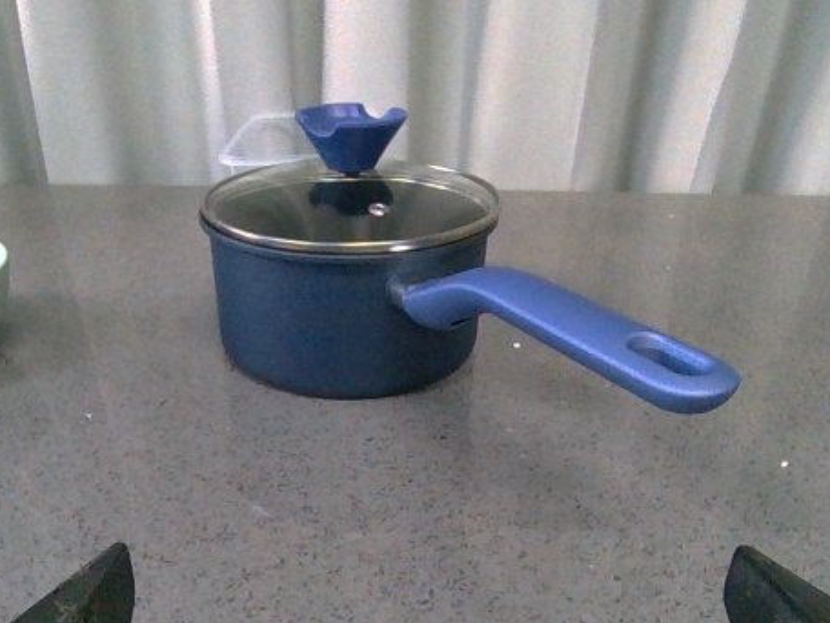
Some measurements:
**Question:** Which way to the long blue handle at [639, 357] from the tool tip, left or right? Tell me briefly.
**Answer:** Looks like right.

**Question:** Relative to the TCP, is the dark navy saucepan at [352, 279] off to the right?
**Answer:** No.

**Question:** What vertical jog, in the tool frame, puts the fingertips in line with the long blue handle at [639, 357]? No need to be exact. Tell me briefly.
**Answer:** Shift 4 cm down.

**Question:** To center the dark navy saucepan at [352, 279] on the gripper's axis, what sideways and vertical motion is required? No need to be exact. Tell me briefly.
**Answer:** It's 1 cm left and 6 cm down.

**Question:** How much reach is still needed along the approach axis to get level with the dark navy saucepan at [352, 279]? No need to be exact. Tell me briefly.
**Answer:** About 26 cm, forward only.

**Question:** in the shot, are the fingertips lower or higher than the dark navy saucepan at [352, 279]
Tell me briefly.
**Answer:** In the shot, the fingertips appear lower than the dark navy saucepan at [352, 279].

